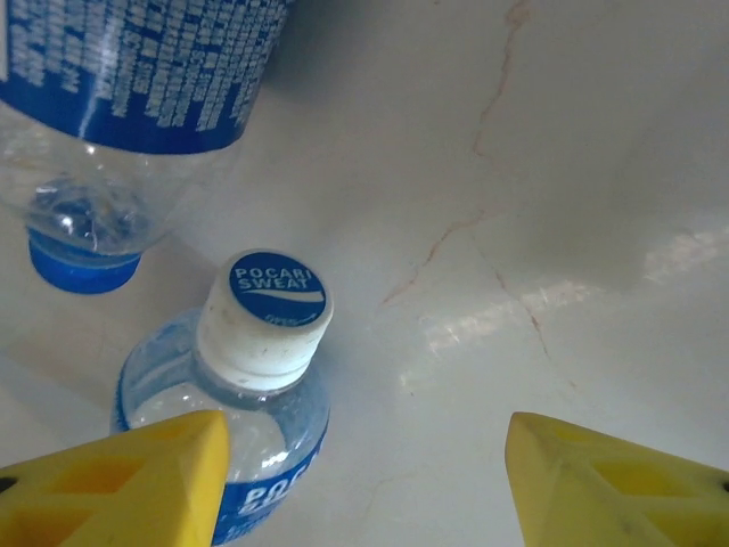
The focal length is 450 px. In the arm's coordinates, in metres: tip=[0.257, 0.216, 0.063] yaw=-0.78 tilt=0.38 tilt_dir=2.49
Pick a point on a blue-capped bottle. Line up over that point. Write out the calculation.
Blue-capped bottle: at (103, 137)
Going straight down, the gripper lands at: (430, 310)
Offset right in the picture ≈ -0.051 m
Offset up in the picture ≈ 0.058 m
Picture right, in the arm's axes = (cos(yaw), sin(yaw)) = (cos(-0.78), sin(-0.78)) = (0.711, -0.703)
Picture up, in the arm's axes = (-sin(yaw), cos(yaw)) = (0.703, 0.711)
Move = offset right × picture right + offset up × picture up = -0.051 × (0.711, -0.703) + 0.058 × (0.703, 0.711) = (0.005, 0.077) m
Goal = tip + move = (0.257, 0.216) + (0.005, 0.077) = (0.262, 0.293) m
Distance to move = √(0.005² + 0.077²) = 0.077 m
Lined up before the move (within 0.02 m)? 0.077 ≥ 0.02, so no
